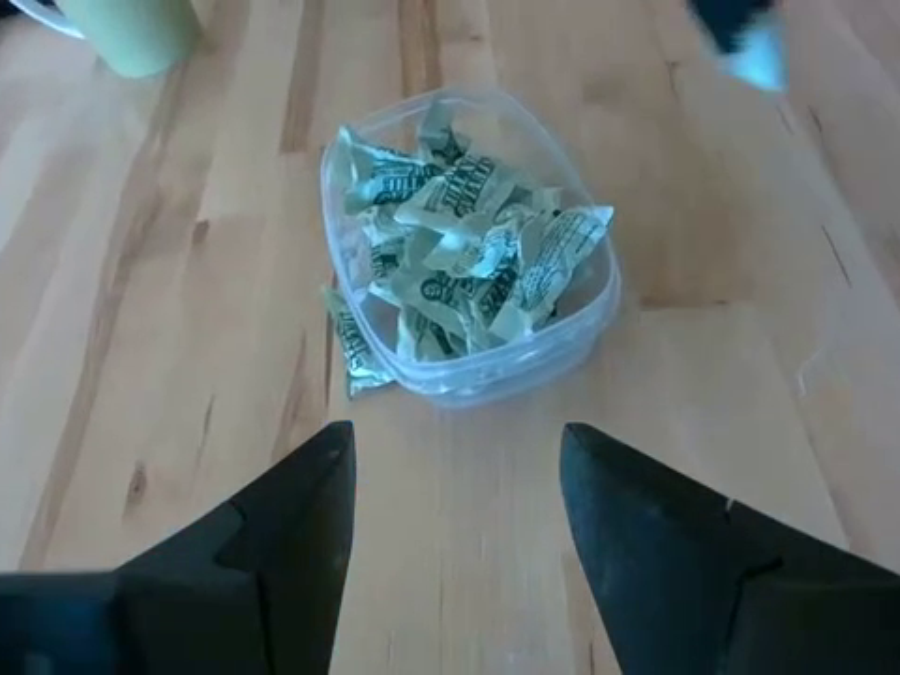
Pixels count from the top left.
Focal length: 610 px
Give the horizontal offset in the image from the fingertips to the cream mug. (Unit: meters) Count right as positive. -0.193
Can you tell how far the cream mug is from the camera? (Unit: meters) 0.419
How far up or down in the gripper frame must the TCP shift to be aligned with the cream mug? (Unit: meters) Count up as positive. +0.117
